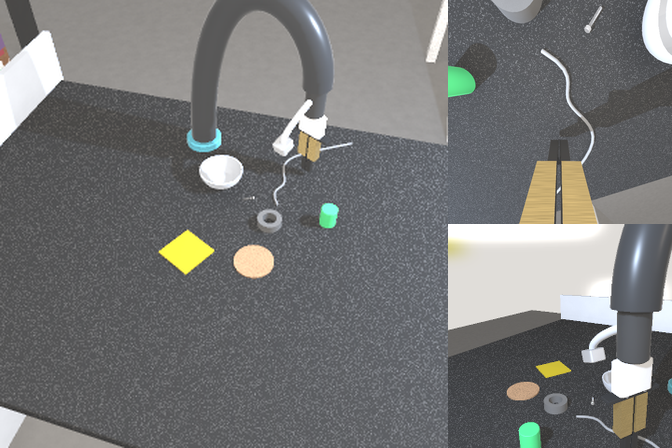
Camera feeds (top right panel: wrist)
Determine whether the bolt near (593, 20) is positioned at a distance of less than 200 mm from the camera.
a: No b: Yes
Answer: b
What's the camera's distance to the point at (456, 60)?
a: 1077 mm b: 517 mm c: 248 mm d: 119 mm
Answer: d
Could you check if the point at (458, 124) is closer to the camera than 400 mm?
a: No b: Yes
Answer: b
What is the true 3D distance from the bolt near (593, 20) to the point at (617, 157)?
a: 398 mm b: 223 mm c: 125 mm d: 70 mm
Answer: b
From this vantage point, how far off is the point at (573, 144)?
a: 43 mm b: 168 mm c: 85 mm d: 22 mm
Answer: b
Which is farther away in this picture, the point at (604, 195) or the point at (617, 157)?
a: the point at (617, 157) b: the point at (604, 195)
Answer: b
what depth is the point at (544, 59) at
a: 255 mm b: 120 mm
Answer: b
